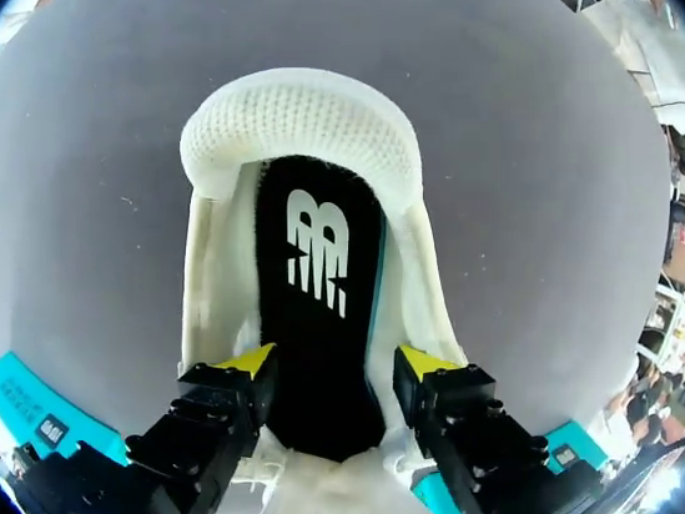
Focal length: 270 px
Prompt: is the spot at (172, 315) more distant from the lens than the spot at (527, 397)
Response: No.

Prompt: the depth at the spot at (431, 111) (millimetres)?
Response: 145 mm.

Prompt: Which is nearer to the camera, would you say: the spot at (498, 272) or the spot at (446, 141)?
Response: The spot at (446, 141).

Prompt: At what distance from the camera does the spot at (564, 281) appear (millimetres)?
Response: 192 mm.

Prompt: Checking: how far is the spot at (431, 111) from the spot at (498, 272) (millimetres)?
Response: 128 mm.

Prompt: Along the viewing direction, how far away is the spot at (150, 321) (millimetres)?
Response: 161 mm.

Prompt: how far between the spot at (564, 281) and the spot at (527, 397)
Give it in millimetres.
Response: 152 mm.

